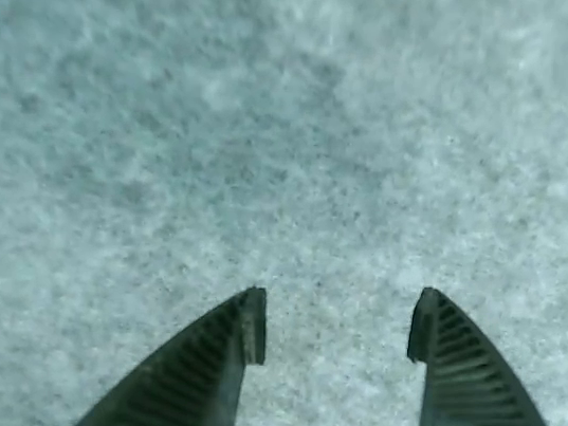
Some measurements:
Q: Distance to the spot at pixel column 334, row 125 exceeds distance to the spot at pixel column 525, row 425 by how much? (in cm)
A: 5.1
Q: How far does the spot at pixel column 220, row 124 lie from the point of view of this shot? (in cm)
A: 13.2
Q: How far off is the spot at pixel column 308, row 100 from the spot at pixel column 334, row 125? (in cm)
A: 1.0
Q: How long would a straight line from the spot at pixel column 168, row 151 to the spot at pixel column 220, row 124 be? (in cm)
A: 1.7
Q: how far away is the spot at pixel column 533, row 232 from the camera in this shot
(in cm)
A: 13.7
